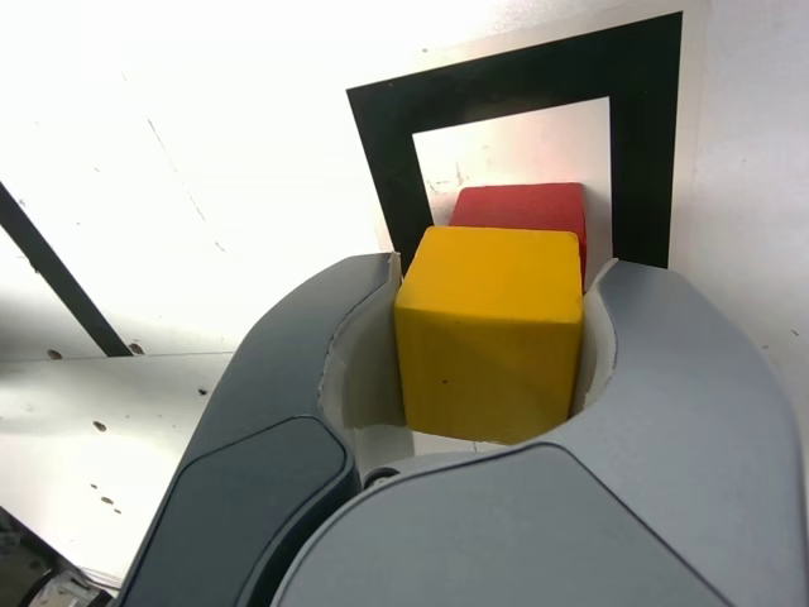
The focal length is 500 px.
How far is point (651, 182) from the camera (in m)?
0.156
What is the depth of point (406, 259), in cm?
19.5
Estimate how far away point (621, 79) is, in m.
0.141
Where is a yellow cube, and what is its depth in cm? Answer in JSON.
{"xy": [487, 312], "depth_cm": 10.1}
